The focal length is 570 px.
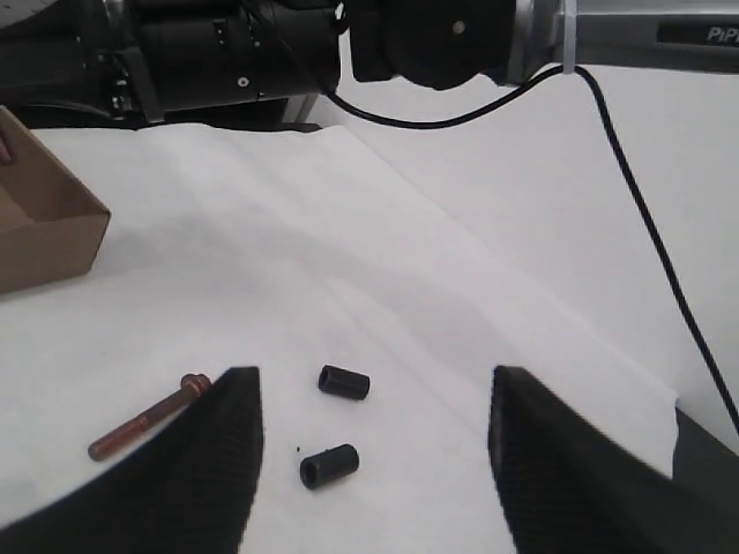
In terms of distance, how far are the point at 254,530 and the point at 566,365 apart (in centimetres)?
42.3

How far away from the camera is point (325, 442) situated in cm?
35.9

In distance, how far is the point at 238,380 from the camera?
0.350 ft

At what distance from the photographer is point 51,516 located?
0.219 ft

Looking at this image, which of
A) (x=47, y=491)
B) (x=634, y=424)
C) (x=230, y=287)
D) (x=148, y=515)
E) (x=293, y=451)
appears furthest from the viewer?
(x=634, y=424)

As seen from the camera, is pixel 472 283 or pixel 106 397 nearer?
pixel 106 397

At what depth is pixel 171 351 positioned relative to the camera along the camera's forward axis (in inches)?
14.05

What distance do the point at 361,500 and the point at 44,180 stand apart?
0.287 metres

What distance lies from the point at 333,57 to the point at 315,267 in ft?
0.794

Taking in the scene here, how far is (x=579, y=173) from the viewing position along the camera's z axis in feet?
2.337

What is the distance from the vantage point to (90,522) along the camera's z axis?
65 mm

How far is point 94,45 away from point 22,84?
37mm

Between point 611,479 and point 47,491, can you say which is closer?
point 611,479

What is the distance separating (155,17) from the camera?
271 millimetres

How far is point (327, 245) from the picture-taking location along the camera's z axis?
1.843 feet

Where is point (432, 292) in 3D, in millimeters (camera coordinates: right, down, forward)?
(65, 42, 593)

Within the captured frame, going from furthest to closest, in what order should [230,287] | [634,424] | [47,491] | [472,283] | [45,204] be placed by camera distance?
[472,283] → [634,424] → [230,287] → [45,204] → [47,491]

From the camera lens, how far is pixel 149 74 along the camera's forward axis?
270mm

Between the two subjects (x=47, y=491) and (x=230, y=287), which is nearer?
(x=47, y=491)

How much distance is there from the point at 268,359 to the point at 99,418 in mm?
119

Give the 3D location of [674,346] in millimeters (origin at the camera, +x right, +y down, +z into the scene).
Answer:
(365, 113, 690)

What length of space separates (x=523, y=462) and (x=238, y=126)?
675mm

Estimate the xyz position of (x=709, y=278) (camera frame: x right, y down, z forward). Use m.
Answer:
(0.386, 0.030, 0.656)
